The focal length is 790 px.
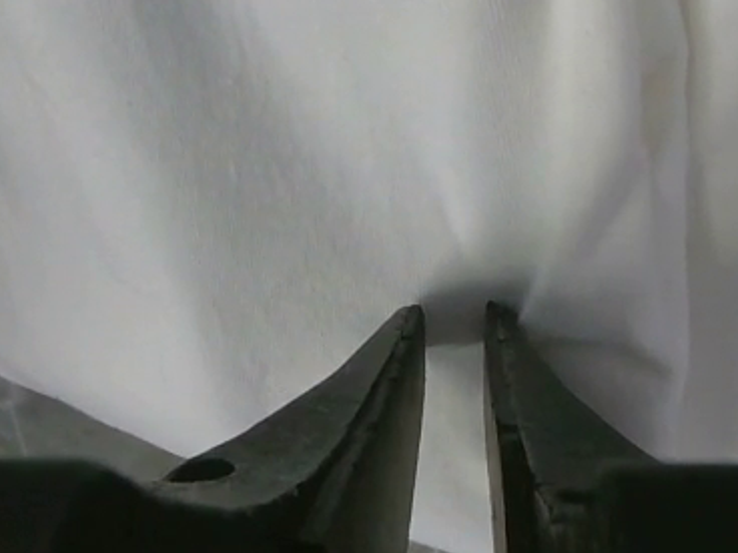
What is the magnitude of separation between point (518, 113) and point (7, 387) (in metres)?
0.286

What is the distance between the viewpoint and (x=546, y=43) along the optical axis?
0.113m

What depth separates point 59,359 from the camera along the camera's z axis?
0.276 meters

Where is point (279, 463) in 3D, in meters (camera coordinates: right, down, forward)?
(-0.008, 0.018, 0.080)

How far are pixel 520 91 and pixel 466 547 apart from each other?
4.87 inches

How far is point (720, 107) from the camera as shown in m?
0.104

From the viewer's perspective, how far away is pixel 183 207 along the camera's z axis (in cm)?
19.3

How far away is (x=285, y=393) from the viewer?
0.678 ft

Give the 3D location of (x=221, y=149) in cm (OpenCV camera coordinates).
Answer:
(-3.1, -2.8, 17.6)

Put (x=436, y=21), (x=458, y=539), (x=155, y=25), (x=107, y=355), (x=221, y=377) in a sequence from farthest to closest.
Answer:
(x=107, y=355), (x=221, y=377), (x=458, y=539), (x=155, y=25), (x=436, y=21)

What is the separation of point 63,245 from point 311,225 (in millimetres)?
103

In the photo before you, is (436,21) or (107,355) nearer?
(436,21)

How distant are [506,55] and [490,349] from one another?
1.80 inches

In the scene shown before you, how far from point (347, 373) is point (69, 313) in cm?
17.4

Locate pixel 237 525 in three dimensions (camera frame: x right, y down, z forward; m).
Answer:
(-0.007, 0.014, 0.046)

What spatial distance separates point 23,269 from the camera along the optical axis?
0.262 metres

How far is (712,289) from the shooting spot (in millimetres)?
120

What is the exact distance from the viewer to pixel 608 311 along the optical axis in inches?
5.08

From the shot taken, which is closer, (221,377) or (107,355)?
(221,377)

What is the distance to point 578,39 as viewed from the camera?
0.110 m

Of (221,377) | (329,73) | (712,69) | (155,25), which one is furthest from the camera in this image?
(221,377)

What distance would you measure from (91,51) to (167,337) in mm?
81

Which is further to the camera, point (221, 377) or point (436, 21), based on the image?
point (221, 377)
